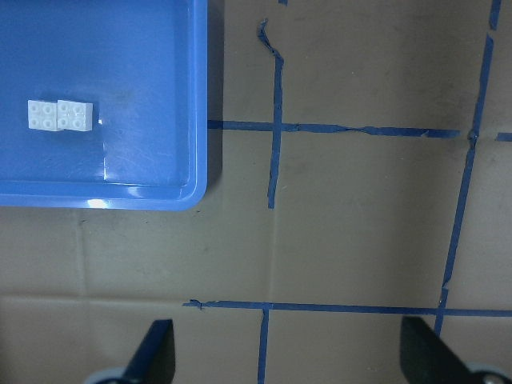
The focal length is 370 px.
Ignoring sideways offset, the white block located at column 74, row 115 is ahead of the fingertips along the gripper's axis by 27.3 centimetres.
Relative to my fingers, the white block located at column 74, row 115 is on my left.
